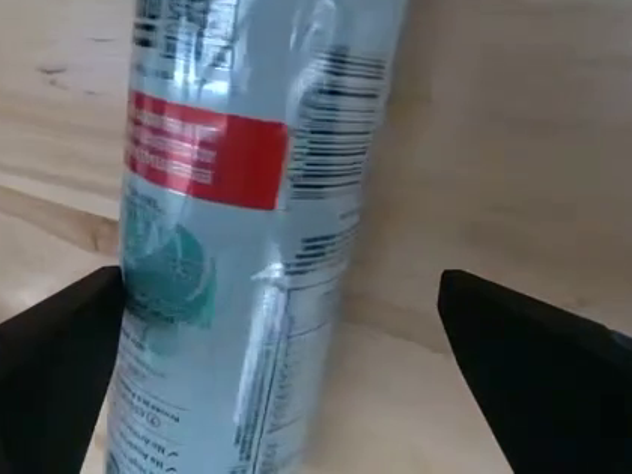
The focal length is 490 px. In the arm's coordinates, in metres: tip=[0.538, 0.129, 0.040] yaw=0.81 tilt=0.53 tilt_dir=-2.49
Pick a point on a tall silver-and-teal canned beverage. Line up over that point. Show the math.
Tall silver-and-teal canned beverage: pixel (240, 233)
Going straight down, the gripper lands at: (295, 285)
Offset right in the picture ≈ -0.006 m
Offset up in the picture ≈ 0.016 m
Picture right, in the arm's axes = (cos(yaw), sin(yaw)) = (cos(0.81), sin(0.81)) = (0.689, 0.724)
Picture up, in the arm's axes = (-sin(yaw), cos(yaw)) = (-0.724, 0.689)
Move = offset right · picture right + offset up · picture up = -0.006 · (0.689, 0.724) + 0.016 · (-0.724, 0.689) = (-0.016, 0.007) m
Target = tip + move = (0.538, 0.129) + (-0.016, 0.007) = (0.522, 0.136) m
Length of the move = √((-0.016)² + 0.007²) = 0.017 m
Lined up already (within 0.02 m)? 0.017 < 0.02, so yes
